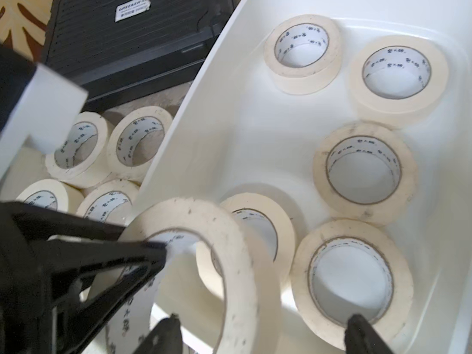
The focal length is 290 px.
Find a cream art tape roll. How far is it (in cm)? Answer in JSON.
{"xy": [397, 79], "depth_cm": 40.6}
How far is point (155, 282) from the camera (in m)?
0.200
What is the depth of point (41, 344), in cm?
12.3
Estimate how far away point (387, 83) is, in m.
0.407
